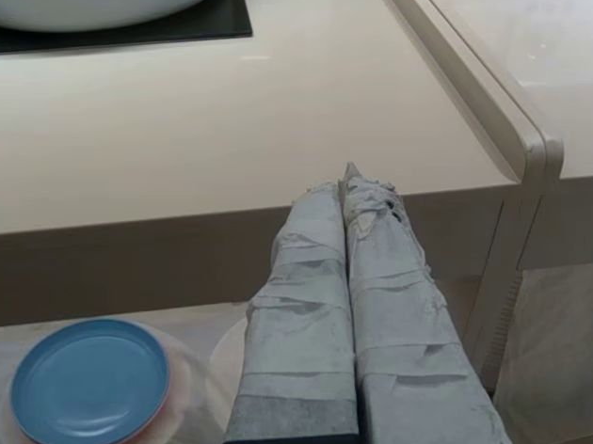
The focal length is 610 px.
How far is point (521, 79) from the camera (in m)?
0.540
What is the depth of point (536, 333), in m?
0.723
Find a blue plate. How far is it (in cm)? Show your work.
Position in the image: (90, 377)
Edge pixels: (14, 411), (166, 360)
Apparent size = √((166 − 14)² + (411 − 360)²) = 160 px
Actual size ≈ 19.0 cm
Depth = focal length × actual size / apparent size = 610 × 19.0 / 160 = 72.4 cm
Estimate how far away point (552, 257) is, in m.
0.489
